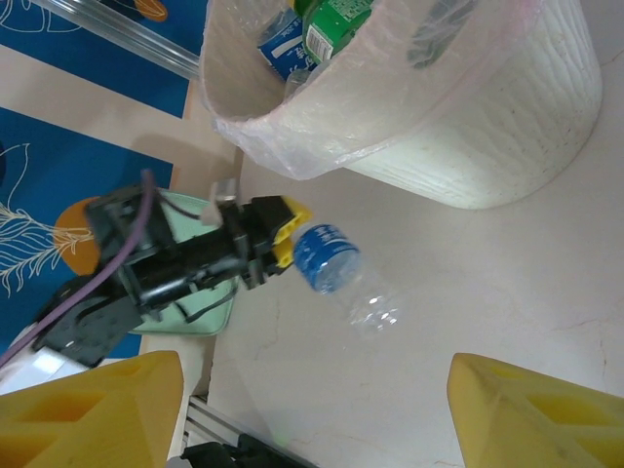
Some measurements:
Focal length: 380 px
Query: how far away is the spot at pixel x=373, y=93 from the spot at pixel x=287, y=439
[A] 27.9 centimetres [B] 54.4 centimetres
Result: B
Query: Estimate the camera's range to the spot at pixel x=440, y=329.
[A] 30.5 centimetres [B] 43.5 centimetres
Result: B
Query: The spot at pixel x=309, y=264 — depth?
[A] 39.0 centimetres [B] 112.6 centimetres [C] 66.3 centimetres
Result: A
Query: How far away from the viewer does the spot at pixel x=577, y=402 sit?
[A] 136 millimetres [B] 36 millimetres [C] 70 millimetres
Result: C
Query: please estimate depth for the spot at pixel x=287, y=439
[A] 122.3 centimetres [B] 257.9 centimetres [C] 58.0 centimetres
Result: C
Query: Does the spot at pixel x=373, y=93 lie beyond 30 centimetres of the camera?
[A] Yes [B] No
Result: B
